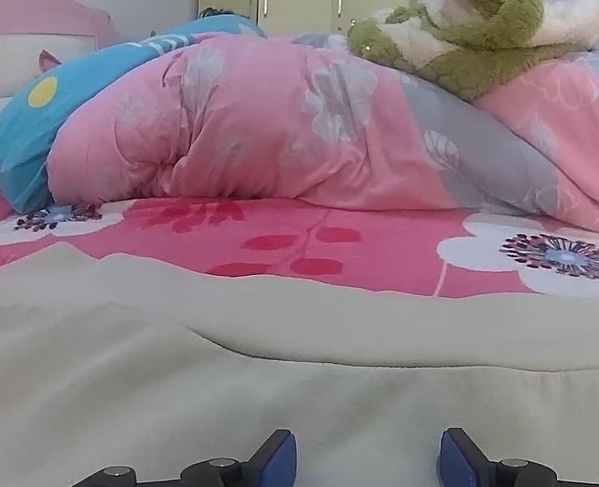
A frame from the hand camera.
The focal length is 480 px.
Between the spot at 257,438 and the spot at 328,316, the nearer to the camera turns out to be the spot at 257,438.
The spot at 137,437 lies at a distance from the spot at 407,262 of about 31.1 centimeters.
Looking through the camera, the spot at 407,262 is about 40.7 centimeters away.
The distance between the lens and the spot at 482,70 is 48.6 centimeters.
